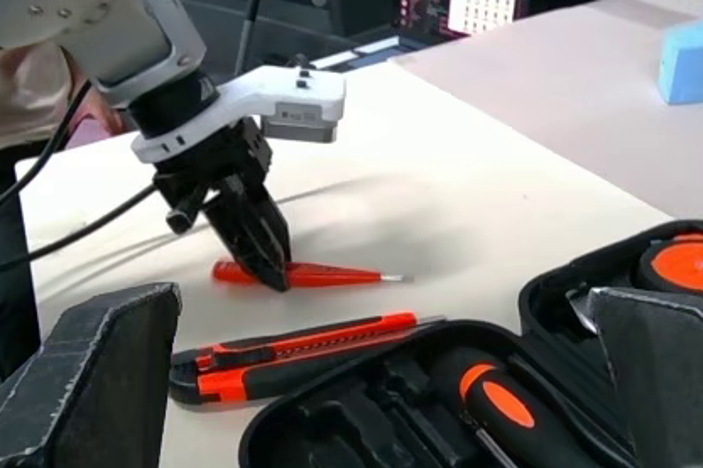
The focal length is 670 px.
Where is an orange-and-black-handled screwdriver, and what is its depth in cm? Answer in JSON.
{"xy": [472, 380], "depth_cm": 28.9}
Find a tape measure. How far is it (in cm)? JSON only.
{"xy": [697, 264], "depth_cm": 31.4}
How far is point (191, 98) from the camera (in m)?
0.335
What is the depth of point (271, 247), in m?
0.378
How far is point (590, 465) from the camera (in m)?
0.246
